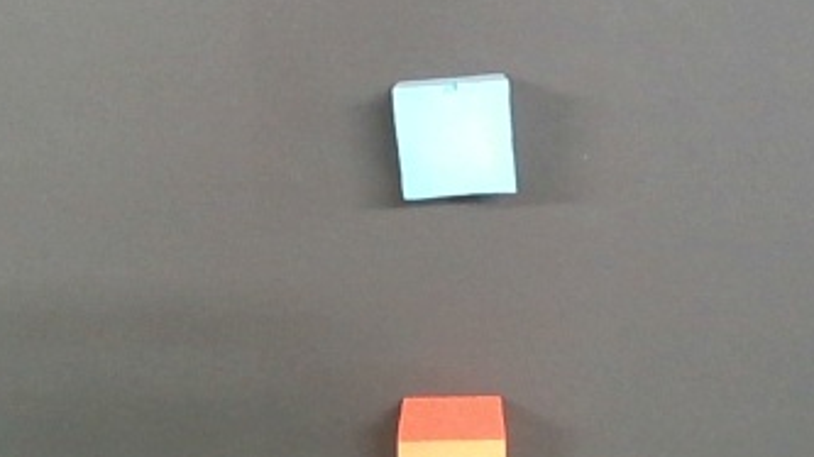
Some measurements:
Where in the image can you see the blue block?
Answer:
column 455, row 135
